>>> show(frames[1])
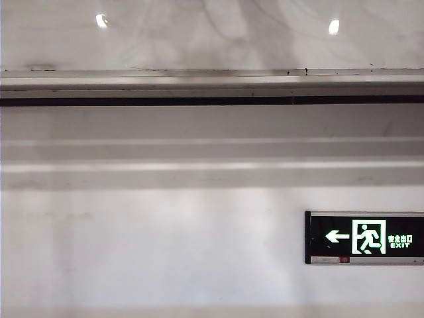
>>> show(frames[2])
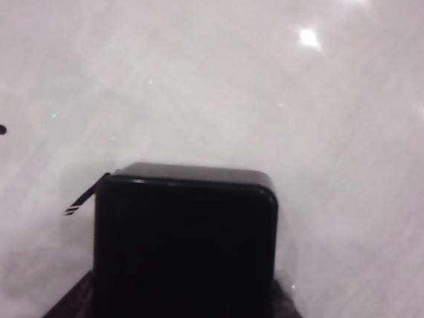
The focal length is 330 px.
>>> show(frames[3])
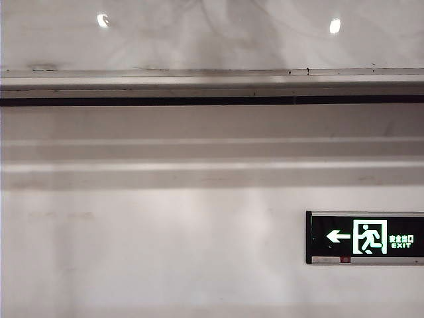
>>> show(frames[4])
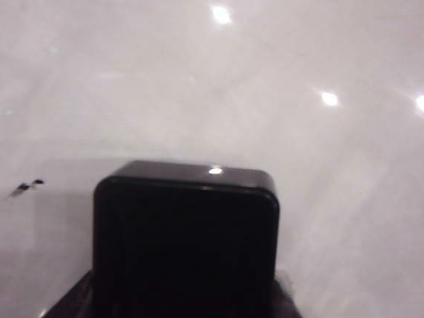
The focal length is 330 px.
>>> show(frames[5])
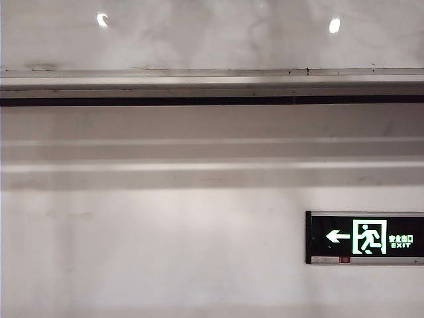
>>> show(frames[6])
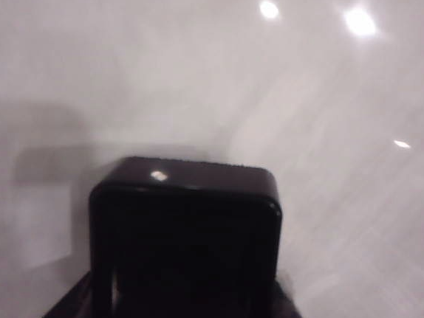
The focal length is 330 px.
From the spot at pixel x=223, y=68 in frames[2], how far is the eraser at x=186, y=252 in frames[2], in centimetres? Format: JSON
{"result_cm": 6.0}

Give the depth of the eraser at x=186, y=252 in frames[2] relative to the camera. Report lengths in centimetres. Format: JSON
{"result_cm": 9.5}

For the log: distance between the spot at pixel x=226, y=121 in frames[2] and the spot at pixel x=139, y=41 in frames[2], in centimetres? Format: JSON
{"result_cm": 3.9}

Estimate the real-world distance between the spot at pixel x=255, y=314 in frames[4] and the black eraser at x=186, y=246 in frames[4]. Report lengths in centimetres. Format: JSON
{"result_cm": 2.9}

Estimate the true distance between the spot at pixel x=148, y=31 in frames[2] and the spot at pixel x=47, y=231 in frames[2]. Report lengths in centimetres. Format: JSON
{"result_cm": 7.9}

